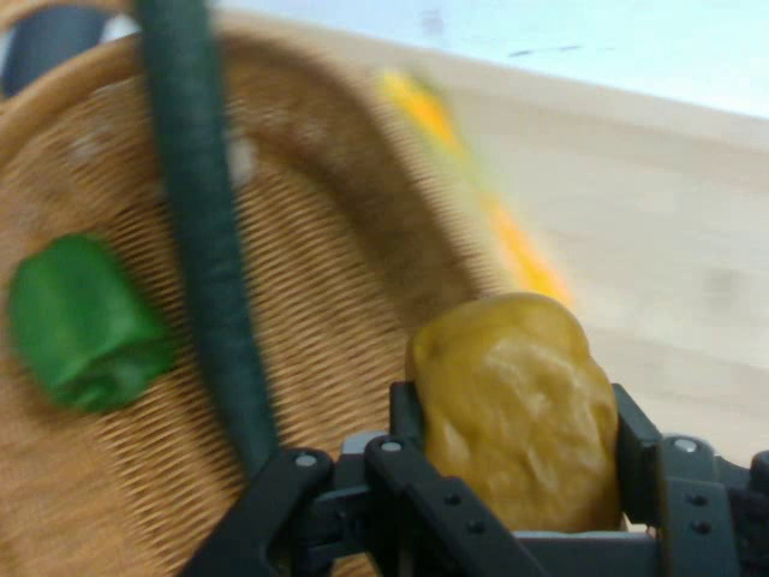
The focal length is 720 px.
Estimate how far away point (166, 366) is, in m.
0.388
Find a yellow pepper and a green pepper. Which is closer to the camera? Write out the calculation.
Yellow pepper: pixel (517, 397), depth: about 15.5 cm
Green pepper: pixel (91, 341), depth: about 35.0 cm
Comparison: 15.5 < 35.0
Closer to the camera: yellow pepper
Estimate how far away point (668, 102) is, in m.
0.427
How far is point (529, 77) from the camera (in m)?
0.437
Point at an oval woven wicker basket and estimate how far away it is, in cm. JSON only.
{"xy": [362, 245], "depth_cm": 40.9}
